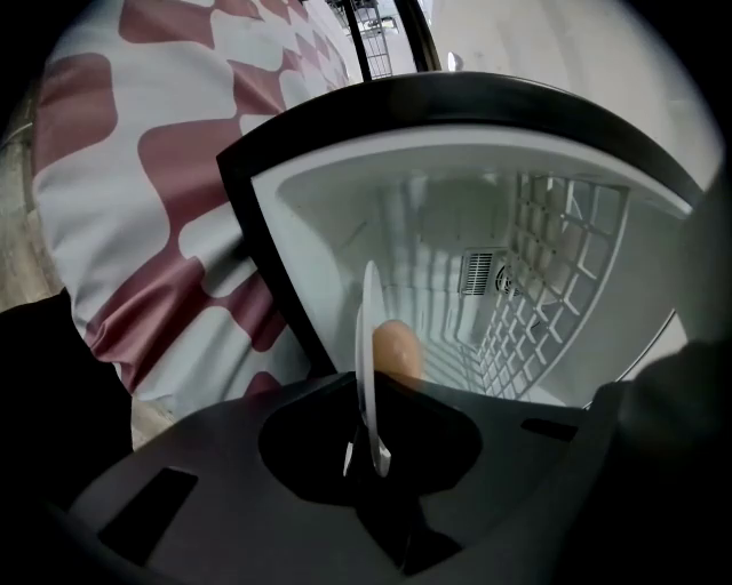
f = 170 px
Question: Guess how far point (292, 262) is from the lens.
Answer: The depth is 9.3 cm.

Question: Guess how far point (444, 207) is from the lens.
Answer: The depth is 22.6 cm.

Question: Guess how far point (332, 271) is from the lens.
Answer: The depth is 12.8 cm.

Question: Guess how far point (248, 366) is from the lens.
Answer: The depth is 10.7 cm.

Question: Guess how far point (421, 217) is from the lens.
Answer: The depth is 24.2 cm.

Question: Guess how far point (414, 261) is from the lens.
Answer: The depth is 28.6 cm.

